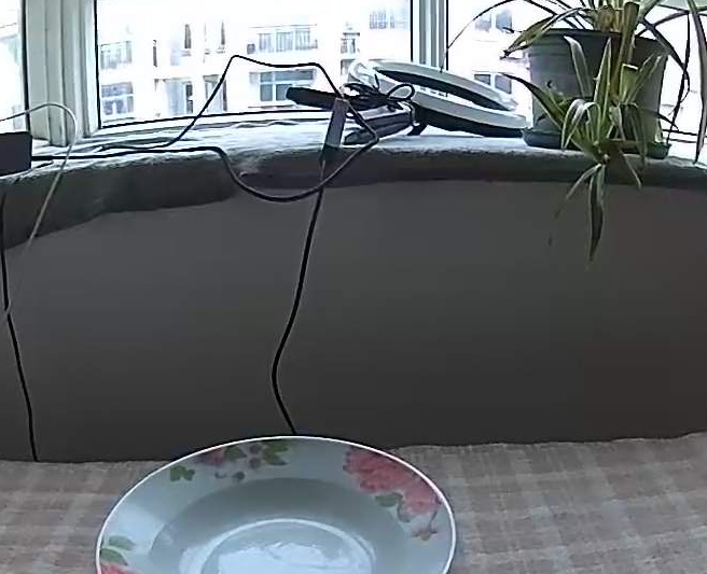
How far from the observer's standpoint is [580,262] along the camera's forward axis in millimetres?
551

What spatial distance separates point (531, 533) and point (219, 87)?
3.665 ft

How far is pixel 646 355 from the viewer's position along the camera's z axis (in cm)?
57.5

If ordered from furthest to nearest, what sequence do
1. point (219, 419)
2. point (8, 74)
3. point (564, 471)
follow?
point (8, 74), point (219, 419), point (564, 471)

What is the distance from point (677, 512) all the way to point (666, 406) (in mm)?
252

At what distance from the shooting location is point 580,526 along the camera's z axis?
0.352 metres

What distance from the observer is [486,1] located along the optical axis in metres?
1.229

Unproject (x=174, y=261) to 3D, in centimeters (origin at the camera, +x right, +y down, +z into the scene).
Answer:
(-14.6, -2.4, 53.3)

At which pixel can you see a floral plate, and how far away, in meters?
(275, 561), 0.323 meters

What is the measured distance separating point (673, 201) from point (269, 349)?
0.376m

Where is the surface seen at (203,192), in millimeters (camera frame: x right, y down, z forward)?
(-120, -79, 524)

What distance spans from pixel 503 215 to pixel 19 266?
1.344 feet

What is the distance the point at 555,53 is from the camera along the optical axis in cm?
56.0

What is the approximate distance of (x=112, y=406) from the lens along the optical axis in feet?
1.821

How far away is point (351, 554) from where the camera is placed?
326mm

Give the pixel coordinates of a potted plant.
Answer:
(598, 59)

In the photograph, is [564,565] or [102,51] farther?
[102,51]

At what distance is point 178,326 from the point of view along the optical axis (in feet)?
1.786

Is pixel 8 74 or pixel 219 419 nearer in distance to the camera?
pixel 219 419
